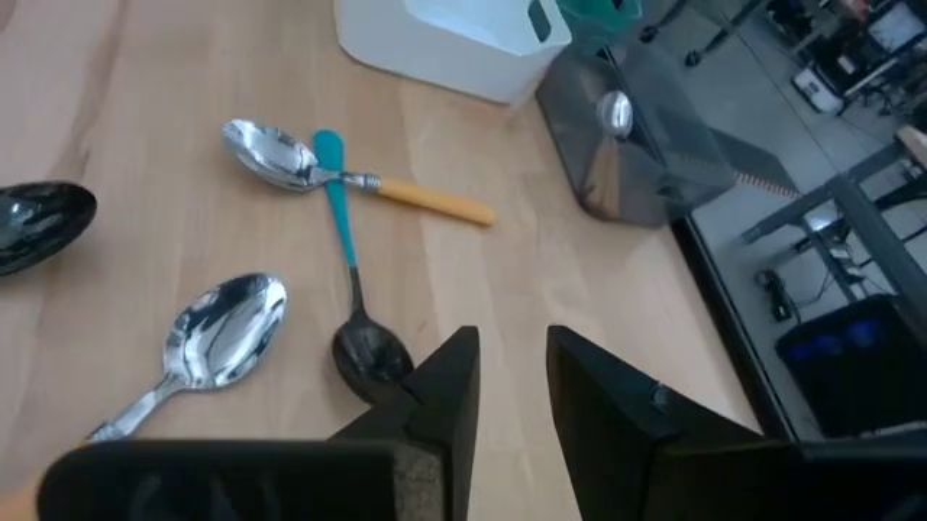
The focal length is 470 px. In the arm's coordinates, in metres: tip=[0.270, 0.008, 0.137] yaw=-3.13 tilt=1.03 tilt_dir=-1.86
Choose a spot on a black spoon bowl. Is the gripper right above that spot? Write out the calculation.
Black spoon bowl: at (47, 209)
Going straight down, the gripper lands at: (344, 466)
Gap right in the image ≈ -0.146 m
Gap up in the image ≈ 0.082 m
Image right, in the arm's axes = (cos(yaw), sin(yaw)) = (cos(-3.13), sin(-3.13)) = (-1.000, -0.012)
Image up, in the arm's axes = (-sin(yaw), cos(yaw)) = (0.012, -1.000)
Move = gap right × image right + gap up × image up = -0.146 × (-1.000, -0.012) + 0.082 × (0.012, -1.000) = (0.147, -0.080) m
Target = tip + move = (0.270, 0.008) + (0.147, -0.080) = (0.417, -0.072) m
Distance to move = √(0.147² + (-0.080)²) = 0.167 m
Lined up (within 0.02 m)? 0.167 ≥ 0.02, so no
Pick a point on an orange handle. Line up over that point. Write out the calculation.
Orange handle: at (458, 207)
Going straight down, the gripper lands at: (344, 466)
Gap right in the image ≈ 0.055 m
Gap up in the image ≈ 0.179 m
Image right, in the arm's axes = (cos(yaw), sin(yaw)) = (cos(-3.13), sin(-3.13)) = (-1.000, -0.012)
Image up, in the arm's axes = (-sin(yaw), cos(yaw)) = (0.012, -1.000)
Move = gap right × image right + gap up × image up = 0.055 × (-1.000, -0.012) + 0.179 × (0.012, -1.000) = (-0.053, -0.180) m
Target = tip + move = (0.270, 0.008) + (-0.053, -0.180) = (0.217, -0.172) m
Distance to move = √((-0.053)² + (-0.180)²) = 0.188 m
Lined up before the move (within 0.02 m)? 0.188 ≥ 0.02, so no
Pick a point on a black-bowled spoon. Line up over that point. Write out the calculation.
Black-bowled spoon: at (368, 349)
Going straight down, the gripper lands at: (344, 466)
Gap right in the image ≈ 0.000 m
Gap up in the image ≈ 0.052 m
Image right, in the arm's axes = (cos(yaw), sin(yaw)) = (cos(-3.13), sin(-3.13)) = (-1.000, -0.012)
Image up, in the arm's axes = (-sin(yaw), cos(yaw)) = (0.012, -1.000)
Move = gap right × image right + gap up × image up = 0.000 × (-1.000, -0.012) + 0.052 × (0.012, -1.000) = (0.001, -0.052) m
Target = tip + move = (0.270, 0.008) + (0.001, -0.052) = (0.271, -0.044) m
Distance to move = √(0.001² + (-0.052)²) = 0.052 m
Lined up before the move (within 0.02 m)? 0.052 ≥ 0.02, so no
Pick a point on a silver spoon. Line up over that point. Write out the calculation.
Silver spoon: at (223, 330)
Going straight down, the gripper lands at: (344, 466)
Gap right in the image ≈ -0.067 m
Gap up in the image ≈ 0.047 m
Image right, in the arm's axes = (cos(yaw), sin(yaw)) = (cos(-3.13), sin(-3.13)) = (-1.000, -0.012)
Image up, in the arm's axes = (-sin(yaw), cos(yaw)) = (0.012, -1.000)
Move = gap right × image right + gap up × image up = -0.067 × (-1.000, -0.012) + 0.047 × (0.012, -1.000) = (0.068, -0.046) m
Target = tip + move = (0.270, 0.008) + (0.068, -0.046) = (0.338, -0.038) m
Distance to move = √(0.068² + (-0.046)²) = 0.082 m
Lined up before the move (within 0.02 m)? 0.082 ≥ 0.02, so no
